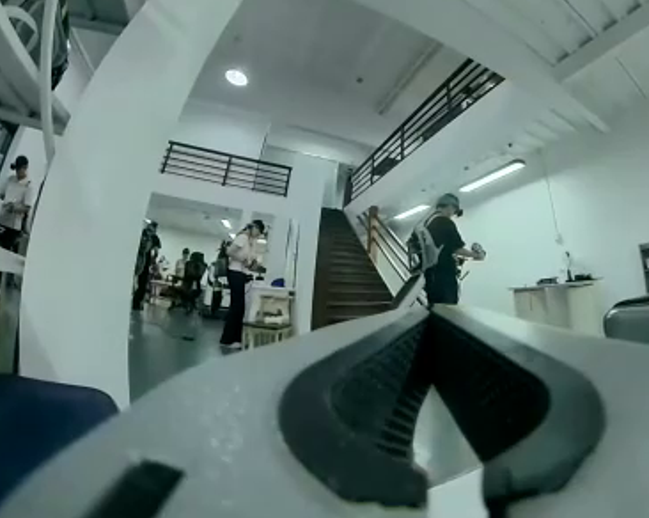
Report the depth value at pixel (633, 162). Round it.
Answer: 5 feet
Is pixel (520, 22) nearer the camera than pixel (596, 107) is? (Y/N)
Answer: Y
Pixel (321, 105) nearer to the lens than pixel (538, 64)? (Y/N)
Answer: N
